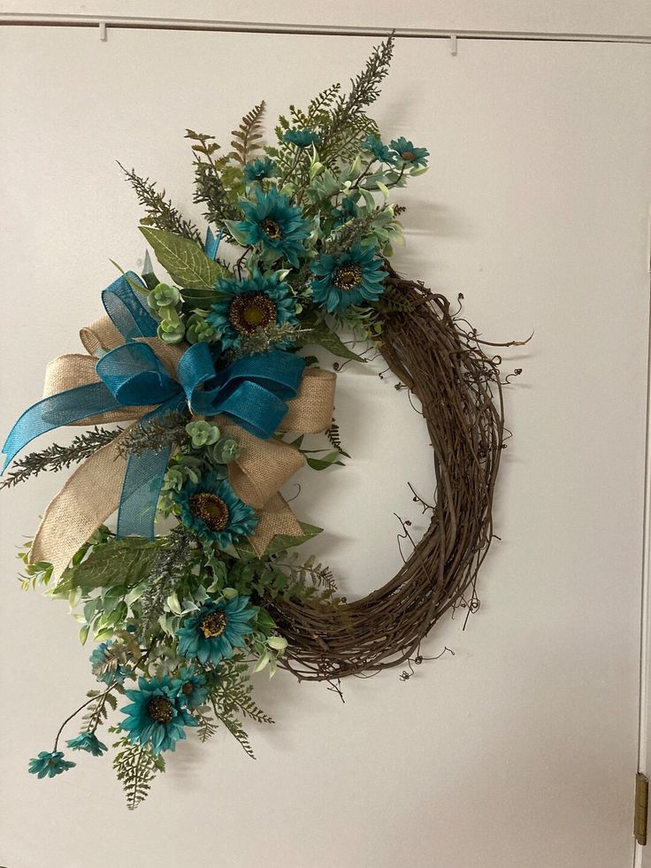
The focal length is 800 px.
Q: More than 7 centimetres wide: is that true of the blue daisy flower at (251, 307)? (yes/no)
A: Yes
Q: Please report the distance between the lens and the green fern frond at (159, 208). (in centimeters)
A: 88.7 centimetres
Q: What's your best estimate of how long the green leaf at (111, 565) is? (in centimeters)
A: 12.1 centimetres
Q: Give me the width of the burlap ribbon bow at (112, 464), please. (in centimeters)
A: 29.5 centimetres
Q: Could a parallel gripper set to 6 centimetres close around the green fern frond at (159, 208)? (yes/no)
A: Yes
